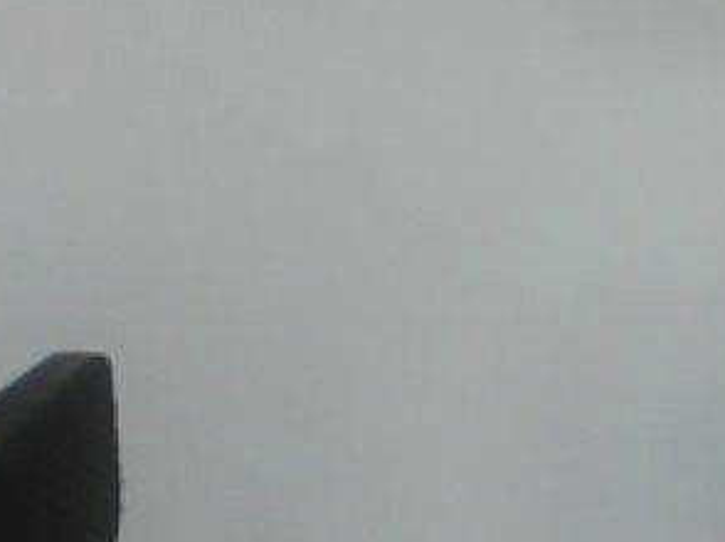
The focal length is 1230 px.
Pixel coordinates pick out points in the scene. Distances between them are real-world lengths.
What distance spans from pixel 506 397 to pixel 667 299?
0.206ft

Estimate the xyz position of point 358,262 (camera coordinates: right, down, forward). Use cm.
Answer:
(-0.1, -0.3, 39.4)

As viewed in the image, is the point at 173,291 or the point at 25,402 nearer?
the point at 25,402

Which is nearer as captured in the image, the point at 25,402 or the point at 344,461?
the point at 25,402

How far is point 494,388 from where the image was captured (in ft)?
1.214

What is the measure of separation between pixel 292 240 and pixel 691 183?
5.34 inches

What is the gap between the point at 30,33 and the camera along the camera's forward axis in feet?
1.464

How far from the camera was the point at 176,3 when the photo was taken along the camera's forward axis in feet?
1.492

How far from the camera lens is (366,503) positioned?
1.155 ft

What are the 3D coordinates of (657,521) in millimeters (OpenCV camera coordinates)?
(82, 69, 348)

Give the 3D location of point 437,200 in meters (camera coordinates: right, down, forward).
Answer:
(0.025, -0.023, 0.406)

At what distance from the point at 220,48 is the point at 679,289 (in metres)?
0.183

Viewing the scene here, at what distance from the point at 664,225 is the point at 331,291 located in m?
0.112

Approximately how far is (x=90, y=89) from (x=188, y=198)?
0.059 metres

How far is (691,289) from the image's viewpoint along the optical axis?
1.272 ft

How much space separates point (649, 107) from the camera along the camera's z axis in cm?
42.9

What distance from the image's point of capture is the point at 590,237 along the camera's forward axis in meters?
0.399

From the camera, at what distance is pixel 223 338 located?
1.245 feet

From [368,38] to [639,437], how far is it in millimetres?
177

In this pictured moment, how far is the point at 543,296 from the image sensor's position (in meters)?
0.387

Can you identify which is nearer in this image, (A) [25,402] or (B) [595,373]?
(A) [25,402]
